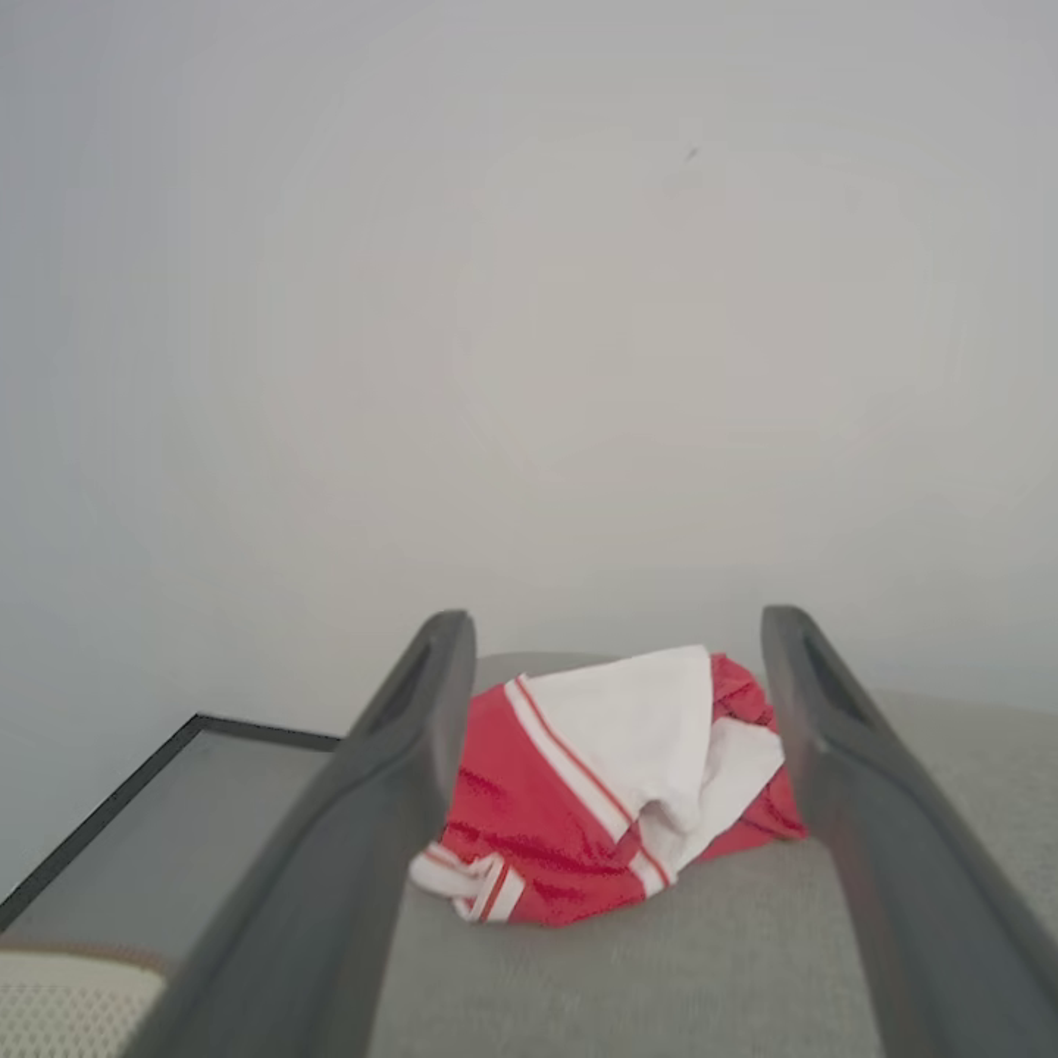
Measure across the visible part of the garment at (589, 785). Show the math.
Real span ≈ 12.6 cm
Edge pixels: (558, 672), (623, 907)
Apparent span = √((623 - 558)² + (907 - 672)²) = 244 px
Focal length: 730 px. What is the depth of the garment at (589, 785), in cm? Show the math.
Depth = focal length · real span / apparent span = 730 · 12.6 / 244 = 37.7 cm
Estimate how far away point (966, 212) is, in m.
0.487
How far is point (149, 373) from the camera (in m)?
0.657
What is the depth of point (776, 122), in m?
0.479
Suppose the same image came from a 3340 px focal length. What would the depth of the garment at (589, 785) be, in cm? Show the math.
Depth = focal length · real span / apparent span = 3340 · 12.6 / 244 = 172.5 cm
